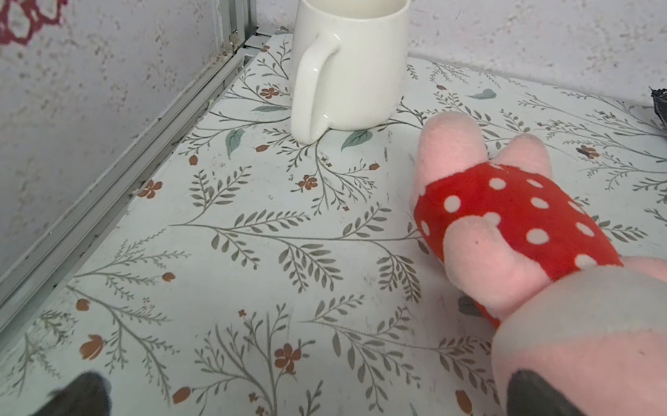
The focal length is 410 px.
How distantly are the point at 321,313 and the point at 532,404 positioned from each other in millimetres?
142

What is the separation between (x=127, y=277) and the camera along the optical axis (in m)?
0.23

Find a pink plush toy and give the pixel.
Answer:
[510, 228]

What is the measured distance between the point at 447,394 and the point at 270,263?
111 mm

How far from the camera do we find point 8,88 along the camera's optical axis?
0.782 feet

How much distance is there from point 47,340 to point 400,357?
0.17 m

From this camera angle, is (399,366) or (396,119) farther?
(396,119)

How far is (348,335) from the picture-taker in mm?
220

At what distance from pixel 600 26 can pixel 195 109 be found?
1.236ft

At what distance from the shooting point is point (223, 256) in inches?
9.65

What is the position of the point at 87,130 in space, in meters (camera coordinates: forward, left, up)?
(0.306, 0.189, 0.056)

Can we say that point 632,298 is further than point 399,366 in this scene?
No

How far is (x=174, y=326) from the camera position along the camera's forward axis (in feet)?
0.71

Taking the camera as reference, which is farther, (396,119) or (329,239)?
(396,119)

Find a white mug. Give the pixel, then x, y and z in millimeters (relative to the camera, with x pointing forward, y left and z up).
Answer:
(349, 48), at (265, -9, 100)

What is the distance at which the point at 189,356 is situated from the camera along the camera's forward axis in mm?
208

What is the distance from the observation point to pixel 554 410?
0.09 metres

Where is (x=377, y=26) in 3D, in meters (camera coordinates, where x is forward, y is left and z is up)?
(0.259, -0.028, 0.112)

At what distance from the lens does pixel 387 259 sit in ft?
0.82
